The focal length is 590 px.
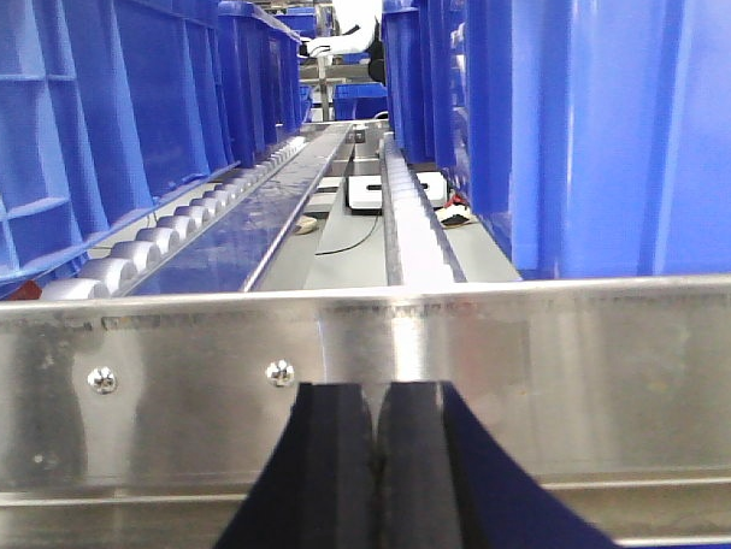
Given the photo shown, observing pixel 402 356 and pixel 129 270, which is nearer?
pixel 402 356

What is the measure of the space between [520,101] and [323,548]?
0.597ft

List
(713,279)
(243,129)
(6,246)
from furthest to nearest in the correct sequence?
(243,129)
(6,246)
(713,279)

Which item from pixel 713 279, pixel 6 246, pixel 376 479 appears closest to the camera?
pixel 376 479

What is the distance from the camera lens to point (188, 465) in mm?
206

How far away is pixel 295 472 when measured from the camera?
0.285ft

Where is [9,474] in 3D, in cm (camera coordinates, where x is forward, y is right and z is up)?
(20.8, -12.2, -6.9)

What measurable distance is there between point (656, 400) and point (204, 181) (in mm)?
408

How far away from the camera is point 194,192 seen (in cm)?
53.0

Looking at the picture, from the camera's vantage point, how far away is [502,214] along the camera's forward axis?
293 millimetres

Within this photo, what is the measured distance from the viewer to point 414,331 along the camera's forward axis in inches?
7.98

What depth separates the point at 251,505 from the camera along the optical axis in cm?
8.0

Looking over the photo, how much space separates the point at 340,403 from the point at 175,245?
386mm

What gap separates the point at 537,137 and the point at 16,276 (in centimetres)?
21.8

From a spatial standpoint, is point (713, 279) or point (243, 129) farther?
point (243, 129)

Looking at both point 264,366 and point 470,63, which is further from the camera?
point 470,63

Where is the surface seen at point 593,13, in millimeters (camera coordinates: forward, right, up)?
(177, 68, 78)

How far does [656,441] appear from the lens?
0.666 feet

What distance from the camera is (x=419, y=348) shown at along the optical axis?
20.4 centimetres

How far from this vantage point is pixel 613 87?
0.604ft

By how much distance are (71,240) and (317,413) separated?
23.4 cm

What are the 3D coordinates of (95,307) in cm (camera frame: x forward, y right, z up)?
(20.0, -9.0, -1.1)

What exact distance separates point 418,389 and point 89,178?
261mm
